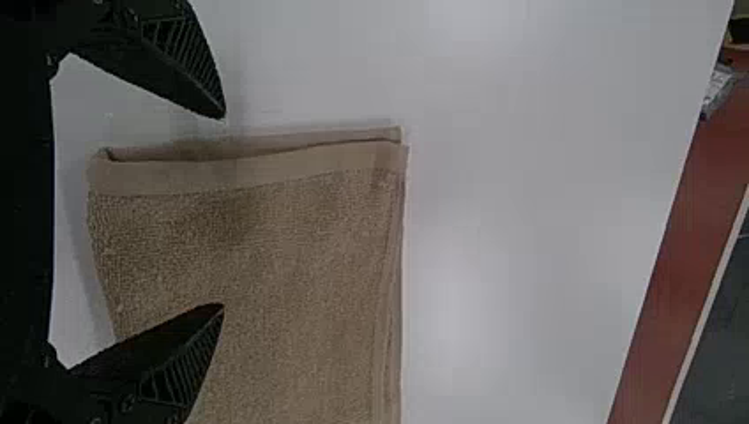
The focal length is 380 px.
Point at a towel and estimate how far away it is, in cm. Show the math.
Pixel: (251, 223)
Edges: (99, 276), (400, 276)
Apparent span = 400 - 99 = 301 px
Physical span ≈ 16.9 cm
Depth = focal length × physical span / apparent span = 380 × 16.9 / 301 = 21.3 cm
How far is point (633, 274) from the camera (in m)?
0.395
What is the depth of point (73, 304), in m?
0.187
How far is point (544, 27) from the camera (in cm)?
25.6
